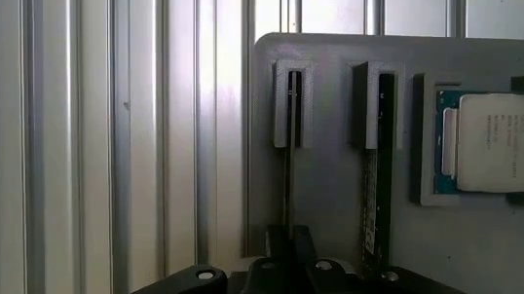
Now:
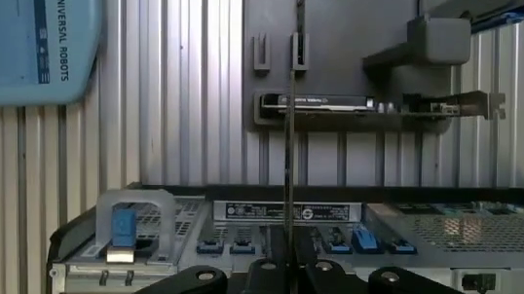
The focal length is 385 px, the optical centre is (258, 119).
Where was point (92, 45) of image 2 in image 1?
out of view
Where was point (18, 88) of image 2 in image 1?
out of view
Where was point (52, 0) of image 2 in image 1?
out of view
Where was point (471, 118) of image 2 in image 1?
out of view
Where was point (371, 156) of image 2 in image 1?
out of view
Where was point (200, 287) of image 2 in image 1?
on the gripper
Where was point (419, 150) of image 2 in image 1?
out of view
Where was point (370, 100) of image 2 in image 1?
out of view
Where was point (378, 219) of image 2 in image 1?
out of view
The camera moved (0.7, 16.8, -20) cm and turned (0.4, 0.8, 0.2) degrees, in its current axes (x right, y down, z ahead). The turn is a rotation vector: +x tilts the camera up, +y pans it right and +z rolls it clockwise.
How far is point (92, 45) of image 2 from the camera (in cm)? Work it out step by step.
Same point in image 1: out of view, so can't triangulate
Depth ~ 34.4 cm
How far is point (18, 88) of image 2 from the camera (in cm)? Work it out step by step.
Same point in image 1: out of view, so can't triangulate
Depth ~ 34.3 cm
